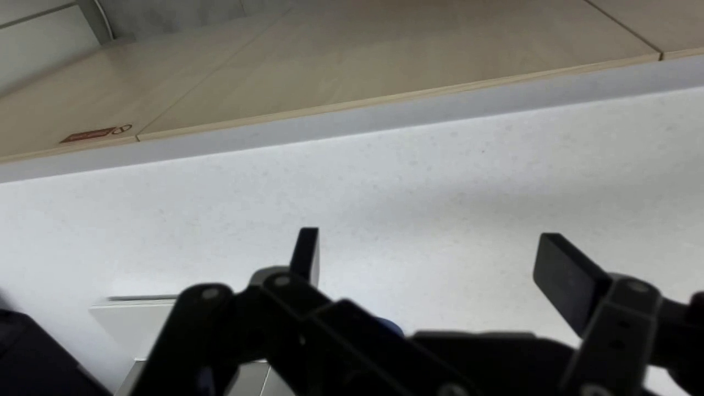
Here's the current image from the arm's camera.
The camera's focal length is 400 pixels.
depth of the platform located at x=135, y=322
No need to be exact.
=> In this image, the depth of the platform located at x=135, y=322 is roughly 43 centimetres.
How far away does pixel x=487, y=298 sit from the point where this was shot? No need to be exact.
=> Pixel x=487, y=298 is at a depth of 36 centimetres.
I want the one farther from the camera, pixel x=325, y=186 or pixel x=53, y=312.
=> Between pixel x=325, y=186 and pixel x=53, y=312, the one lying at greater depth is pixel x=53, y=312.
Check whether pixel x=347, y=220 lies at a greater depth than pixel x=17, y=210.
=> no
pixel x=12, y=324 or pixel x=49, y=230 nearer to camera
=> Of pixel x=12, y=324 and pixel x=49, y=230, the lower depth value goes to pixel x=49, y=230.
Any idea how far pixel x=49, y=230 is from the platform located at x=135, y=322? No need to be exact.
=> The real-world distance between pixel x=49, y=230 and the platform located at x=135, y=322 is approximately 12 centimetres.
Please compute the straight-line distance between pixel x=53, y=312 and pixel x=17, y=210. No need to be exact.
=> The vector from pixel x=53, y=312 to pixel x=17, y=210 has a length of 17 centimetres.
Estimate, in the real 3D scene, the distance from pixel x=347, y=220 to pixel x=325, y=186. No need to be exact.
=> The distance from pixel x=347, y=220 to pixel x=325, y=186 is 4 centimetres.
